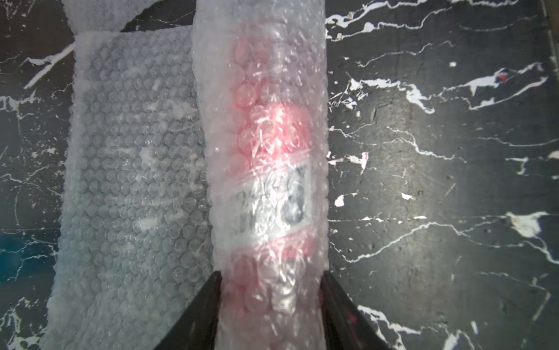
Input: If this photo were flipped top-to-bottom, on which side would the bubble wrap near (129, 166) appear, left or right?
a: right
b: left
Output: b
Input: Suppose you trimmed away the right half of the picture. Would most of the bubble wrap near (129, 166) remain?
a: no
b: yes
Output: b
